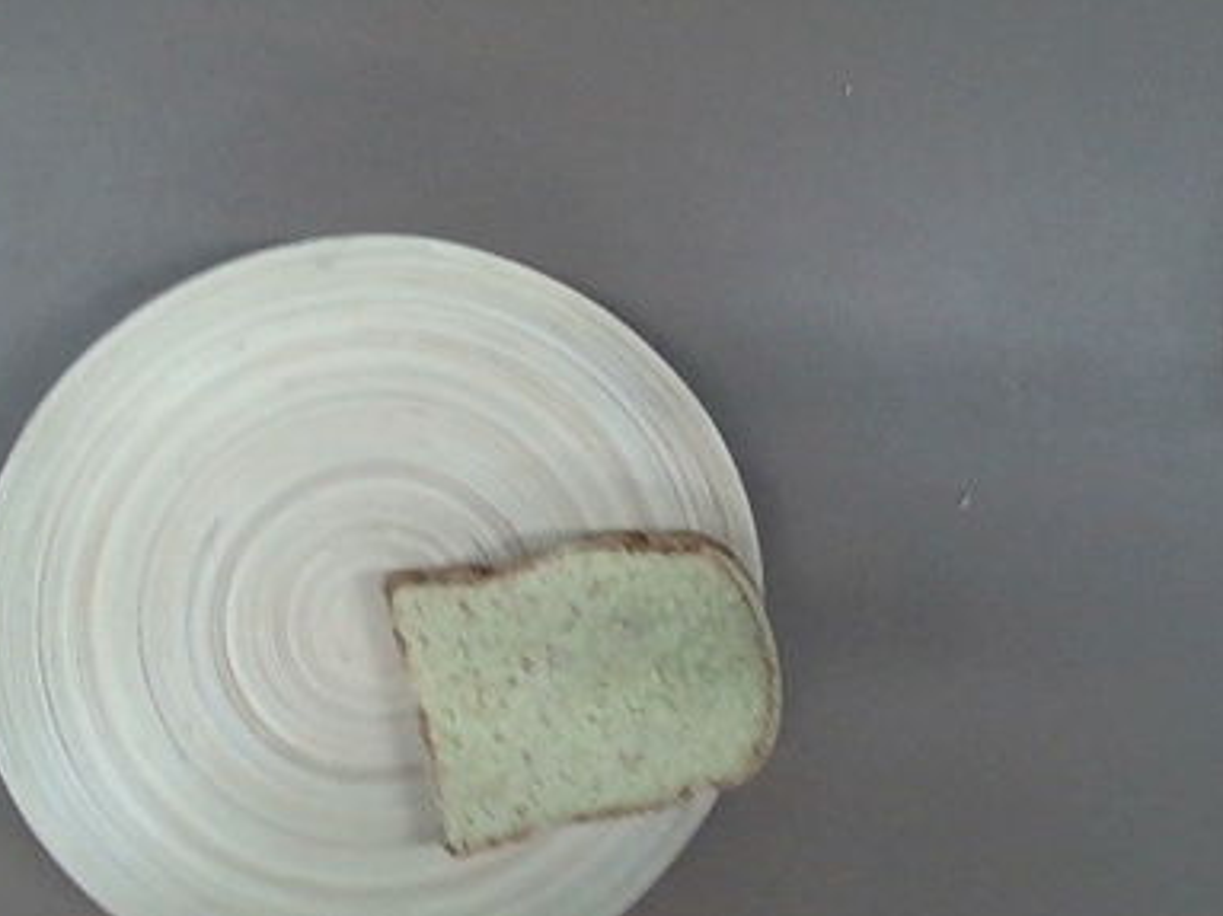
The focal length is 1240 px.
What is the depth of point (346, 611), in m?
0.491
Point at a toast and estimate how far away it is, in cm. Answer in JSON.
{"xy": [585, 690], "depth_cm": 48.6}
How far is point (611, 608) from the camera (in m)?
0.481
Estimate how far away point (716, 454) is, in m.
0.493
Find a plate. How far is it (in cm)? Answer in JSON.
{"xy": [186, 620], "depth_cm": 48.0}
